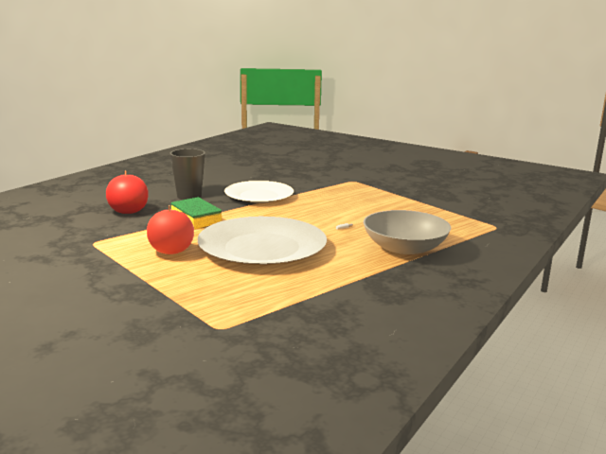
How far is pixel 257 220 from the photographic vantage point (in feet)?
4.067

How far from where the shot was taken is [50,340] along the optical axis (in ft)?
2.784

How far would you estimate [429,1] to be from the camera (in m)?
3.590

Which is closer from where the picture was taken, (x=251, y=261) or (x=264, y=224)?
(x=251, y=261)

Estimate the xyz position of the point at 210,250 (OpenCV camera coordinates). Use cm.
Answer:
(-15.3, 3.8, 109.9)

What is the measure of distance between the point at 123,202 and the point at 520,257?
2.412 ft

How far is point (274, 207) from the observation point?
1364 mm

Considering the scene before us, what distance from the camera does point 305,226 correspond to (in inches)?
47.75

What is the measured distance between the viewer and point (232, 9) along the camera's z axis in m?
3.586

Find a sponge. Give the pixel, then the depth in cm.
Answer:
[199, 212], 124.0 cm

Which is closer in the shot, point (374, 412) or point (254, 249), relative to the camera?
point (374, 412)

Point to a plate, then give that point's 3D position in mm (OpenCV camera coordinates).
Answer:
(258, 191), at (-96, -78, 1453)

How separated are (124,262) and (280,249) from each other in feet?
0.855

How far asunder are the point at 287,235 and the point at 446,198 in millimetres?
430

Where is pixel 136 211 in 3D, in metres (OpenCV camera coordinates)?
(-0.326, -0.031, 1.300)

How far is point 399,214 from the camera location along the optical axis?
122.7 cm

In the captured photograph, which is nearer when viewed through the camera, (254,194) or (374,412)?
(374,412)

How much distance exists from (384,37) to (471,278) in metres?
2.836

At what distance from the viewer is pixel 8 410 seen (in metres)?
0.708
